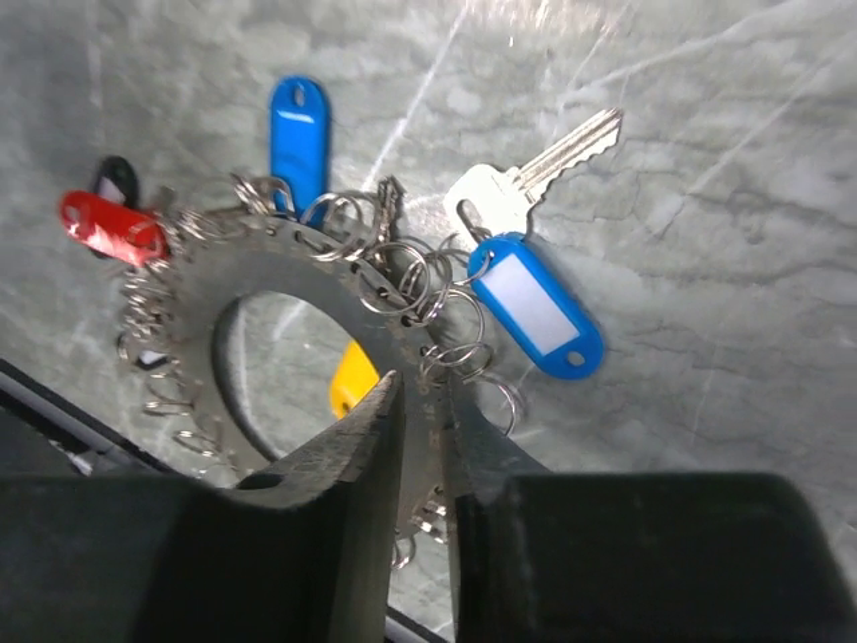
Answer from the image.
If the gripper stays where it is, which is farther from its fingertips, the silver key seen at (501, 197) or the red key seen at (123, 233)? The red key
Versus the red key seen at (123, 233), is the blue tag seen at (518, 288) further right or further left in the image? Right
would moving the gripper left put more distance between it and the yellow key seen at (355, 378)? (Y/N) N
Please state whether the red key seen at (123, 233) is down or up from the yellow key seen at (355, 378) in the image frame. Up
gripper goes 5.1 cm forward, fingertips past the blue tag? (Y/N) Y
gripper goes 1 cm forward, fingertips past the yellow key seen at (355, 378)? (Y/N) N
